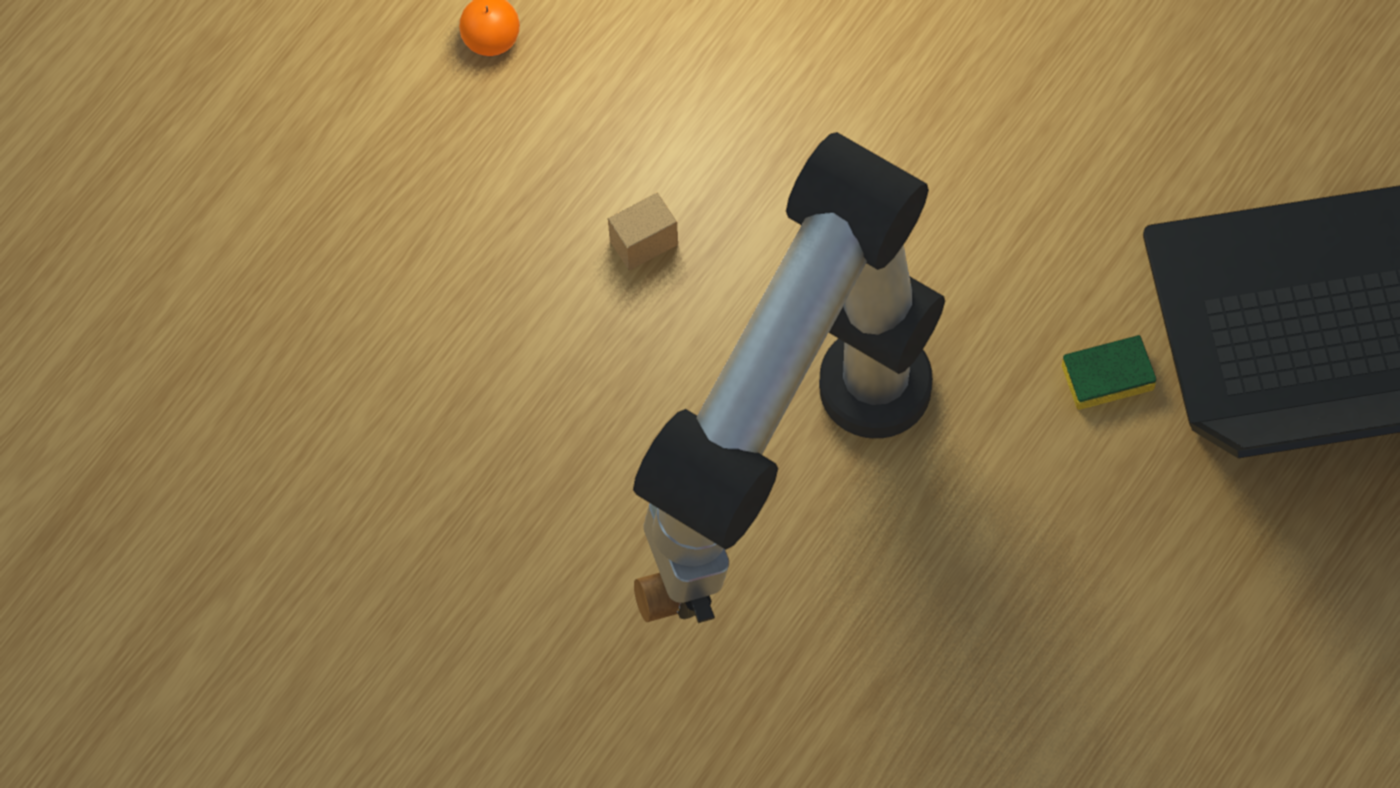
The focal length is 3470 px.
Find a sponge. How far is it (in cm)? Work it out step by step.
Position in the image: (1108, 372)
Endpoints: (1068, 383), (1149, 361)
Apparent span = √((1149 - 1068)² + (383 - 361)²) = 84 px
Physical span ≈ 8.8 cm
Distance = focal length × physical span / apparent span = 3470 × 8.8 / 84 = 363.5 cm
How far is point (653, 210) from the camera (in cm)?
367.0
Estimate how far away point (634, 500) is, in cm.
359.1
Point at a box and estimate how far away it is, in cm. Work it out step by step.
Position in the image: (643, 231)
Endpoints: (614, 246), (672, 215)
Apparent span = √((672 - 614)² + (246 - 215)²) = 66 px
Physical span ≈ 7.0 cm
Distance = focal length × physical span / apparent span = 3470 × 7.0 / 66 = 368.0 cm
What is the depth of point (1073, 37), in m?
3.810
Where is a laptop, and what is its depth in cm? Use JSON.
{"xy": [1285, 320], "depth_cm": 365.0}
